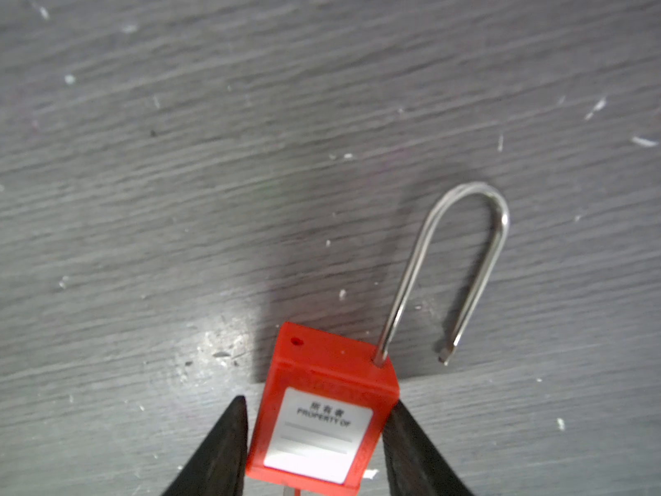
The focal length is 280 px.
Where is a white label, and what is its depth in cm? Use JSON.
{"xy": [320, 428], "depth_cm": 8.4}
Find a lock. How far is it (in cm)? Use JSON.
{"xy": [331, 389], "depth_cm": 8.0}
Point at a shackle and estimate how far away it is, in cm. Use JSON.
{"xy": [471, 188], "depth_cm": 8.3}
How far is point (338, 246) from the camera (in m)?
0.089
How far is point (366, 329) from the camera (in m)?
0.098
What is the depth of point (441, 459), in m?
0.066
